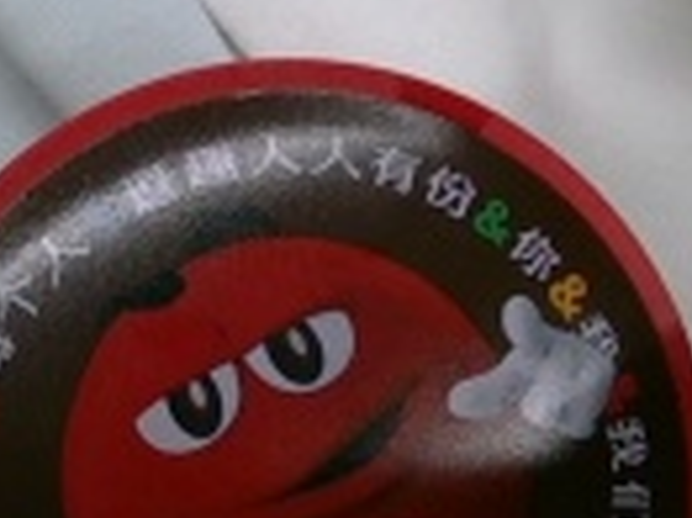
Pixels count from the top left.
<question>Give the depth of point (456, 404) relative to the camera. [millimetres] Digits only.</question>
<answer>85</answer>
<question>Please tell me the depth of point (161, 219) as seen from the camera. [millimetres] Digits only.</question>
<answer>82</answer>
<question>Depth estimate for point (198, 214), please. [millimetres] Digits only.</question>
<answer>83</answer>
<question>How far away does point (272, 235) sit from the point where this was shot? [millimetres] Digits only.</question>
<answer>83</answer>
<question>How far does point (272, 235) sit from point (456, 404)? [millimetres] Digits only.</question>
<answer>18</answer>
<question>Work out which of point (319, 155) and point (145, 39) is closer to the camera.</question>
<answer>point (319, 155)</answer>
